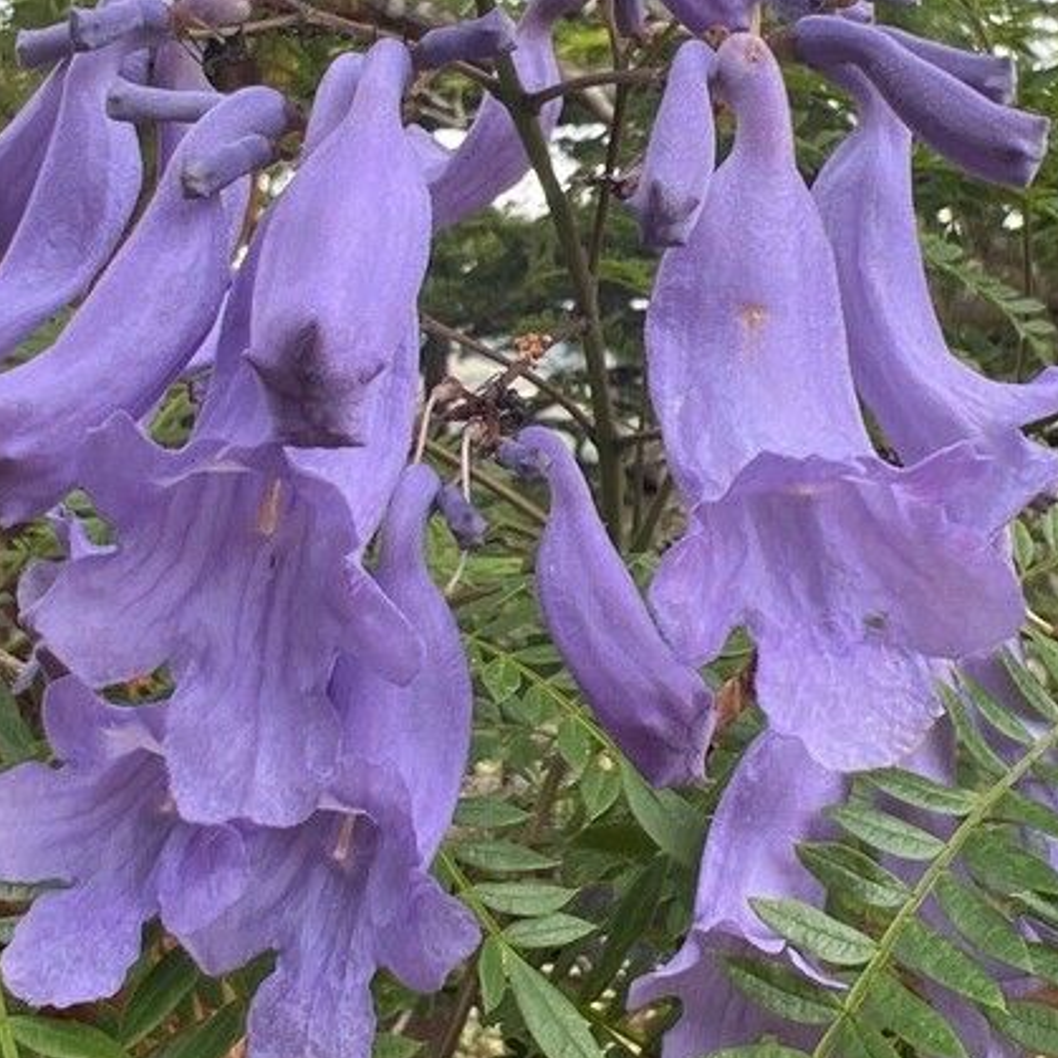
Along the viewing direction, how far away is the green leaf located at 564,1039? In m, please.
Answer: 0.175 meters.
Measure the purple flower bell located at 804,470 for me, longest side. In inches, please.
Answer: 2.0 inches.
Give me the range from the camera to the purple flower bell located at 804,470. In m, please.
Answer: 0.179 meters.
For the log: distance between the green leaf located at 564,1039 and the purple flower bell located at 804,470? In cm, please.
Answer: 4.2 centimeters.
